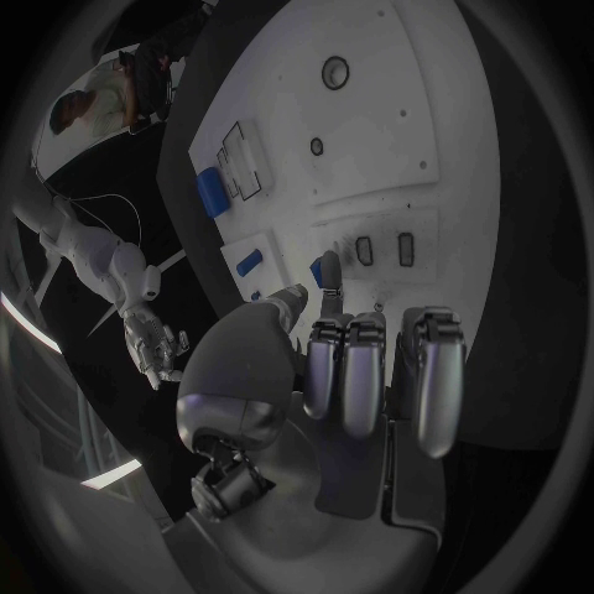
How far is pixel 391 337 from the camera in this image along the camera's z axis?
0.607ft

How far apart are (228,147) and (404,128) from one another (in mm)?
177

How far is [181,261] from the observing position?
1.397 metres

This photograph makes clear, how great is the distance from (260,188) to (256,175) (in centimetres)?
1.2

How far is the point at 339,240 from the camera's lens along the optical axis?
6.12 inches

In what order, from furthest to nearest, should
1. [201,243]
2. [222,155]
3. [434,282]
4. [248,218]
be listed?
[201,243], [248,218], [222,155], [434,282]

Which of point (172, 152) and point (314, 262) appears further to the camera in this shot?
point (172, 152)

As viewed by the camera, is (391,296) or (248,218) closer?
(391,296)

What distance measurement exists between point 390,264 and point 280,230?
0.441 ft

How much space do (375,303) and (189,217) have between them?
47.2 centimetres

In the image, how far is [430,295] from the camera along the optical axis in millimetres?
130

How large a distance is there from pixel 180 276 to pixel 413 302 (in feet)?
5.903

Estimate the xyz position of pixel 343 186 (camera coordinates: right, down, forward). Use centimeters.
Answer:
(3.5, -7.3, 12.5)

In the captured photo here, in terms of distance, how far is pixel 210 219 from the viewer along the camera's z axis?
0.317 m

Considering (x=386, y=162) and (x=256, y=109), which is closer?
(x=386, y=162)

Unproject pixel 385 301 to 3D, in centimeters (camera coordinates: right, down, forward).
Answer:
(9.0, 0.3, 16.7)

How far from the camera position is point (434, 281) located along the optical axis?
4.50 inches

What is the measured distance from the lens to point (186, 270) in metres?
1.445

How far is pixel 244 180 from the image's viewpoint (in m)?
0.172

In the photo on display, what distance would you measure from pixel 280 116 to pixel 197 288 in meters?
1.749

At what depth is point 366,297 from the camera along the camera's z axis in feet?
0.593

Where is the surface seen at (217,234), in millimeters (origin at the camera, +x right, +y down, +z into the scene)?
(-179, -109, 332)

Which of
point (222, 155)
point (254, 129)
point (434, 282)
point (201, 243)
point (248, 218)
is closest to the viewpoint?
point (434, 282)
